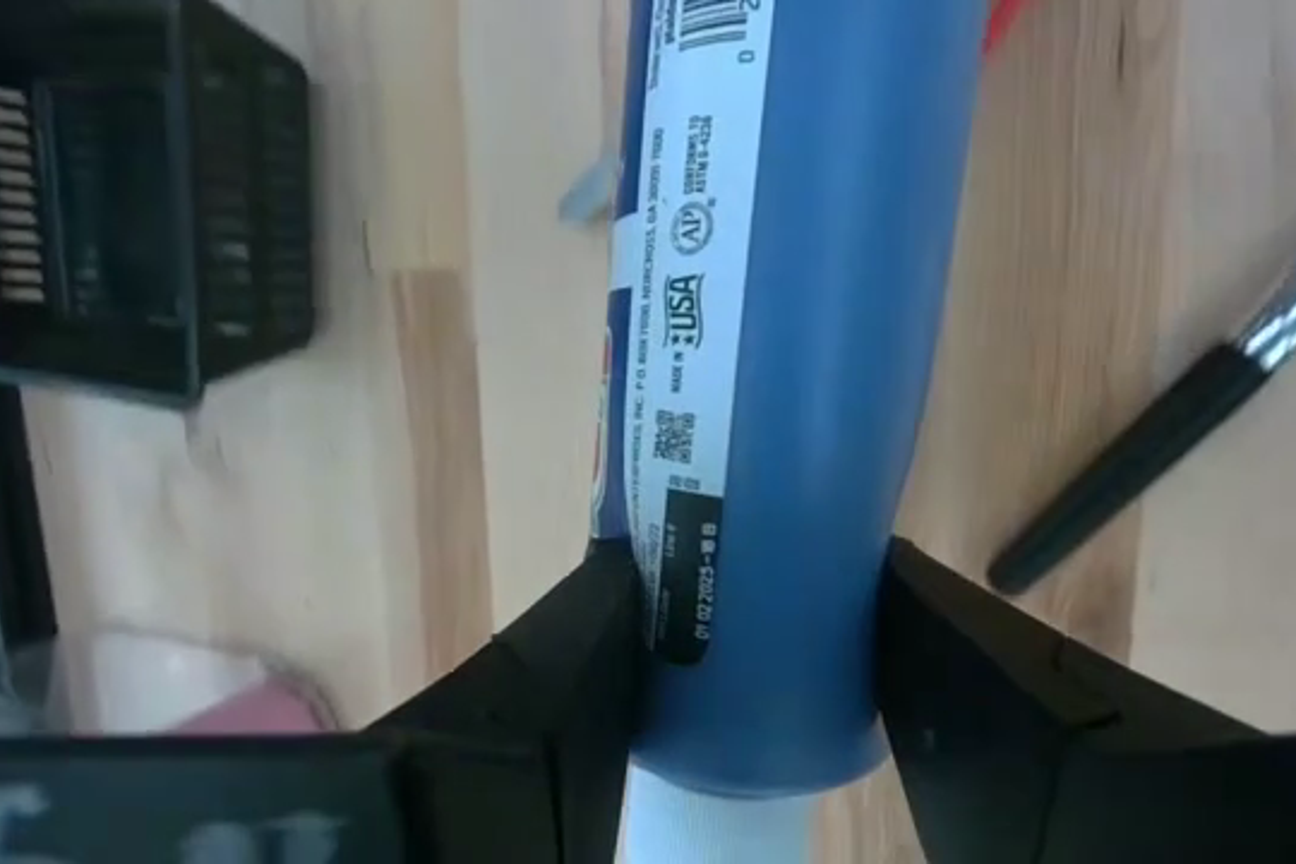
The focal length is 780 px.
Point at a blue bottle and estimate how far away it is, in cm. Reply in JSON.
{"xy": [798, 111], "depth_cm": 8.0}
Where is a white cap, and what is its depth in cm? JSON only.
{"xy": [687, 826], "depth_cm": 9.0}
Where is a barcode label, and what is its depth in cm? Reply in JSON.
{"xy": [675, 421], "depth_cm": 8.7}
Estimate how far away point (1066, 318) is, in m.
0.169
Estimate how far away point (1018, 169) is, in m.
0.168
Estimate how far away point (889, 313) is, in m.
0.084
